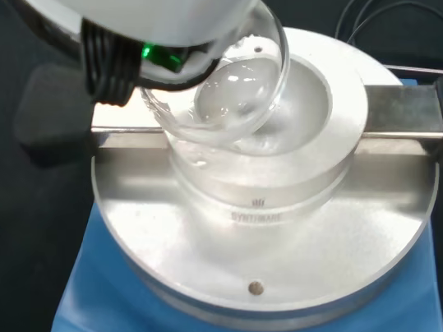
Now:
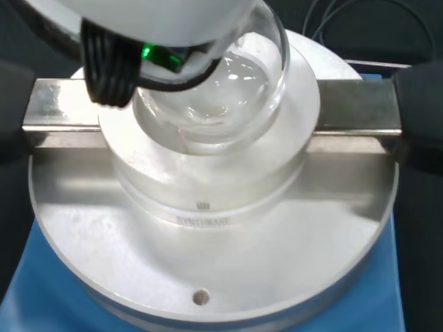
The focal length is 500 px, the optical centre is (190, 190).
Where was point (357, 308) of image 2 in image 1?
[398, 302]
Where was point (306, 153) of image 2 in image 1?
[353, 154]
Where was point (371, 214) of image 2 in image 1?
[414, 211]
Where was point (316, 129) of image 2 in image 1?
[364, 131]
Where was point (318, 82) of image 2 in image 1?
[365, 87]
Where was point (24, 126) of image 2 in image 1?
[92, 128]
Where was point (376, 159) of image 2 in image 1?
[418, 161]
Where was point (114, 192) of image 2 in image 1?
[171, 190]
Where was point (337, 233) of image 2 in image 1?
[383, 230]
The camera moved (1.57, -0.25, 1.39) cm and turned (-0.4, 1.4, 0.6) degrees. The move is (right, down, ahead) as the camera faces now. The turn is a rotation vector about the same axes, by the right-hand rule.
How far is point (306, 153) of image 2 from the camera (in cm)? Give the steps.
In image 1: (353, 154)
Lens distortion: small
Corrected for the turn = (353, 154) rotated by (0.4, -1.4, -0.6) degrees = (339, 149)
Shift in x = 339 - 306 = 33 px
Pixels from centre = 339 - 190 = 149 px
Depth = (focal length * move right - pixels from centre * move ahead) / shift = (500 * 1.57 - 149 * 1.39) / 33 = (785 - 207.11) / 33 = 577.89 / 33 = 17.5 cm
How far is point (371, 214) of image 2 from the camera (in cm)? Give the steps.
In image 1: (414, 211)
Lens distortion: small
Corrected for the turn = (414, 211) rotated by (0.4, -1.4, -0.6) degrees = (400, 205)
Shift in x = 400 - 371 = 29 px
Pixels from centre = 400 - 190 = 210 px
Depth = (focal length * move right - pixels from centre * move ahead) / shift = (500 * 1.57 - 210 * 1.39) / 29 = (785 - 291.9) / 29 = 493.1 / 29 = 17.0 cm
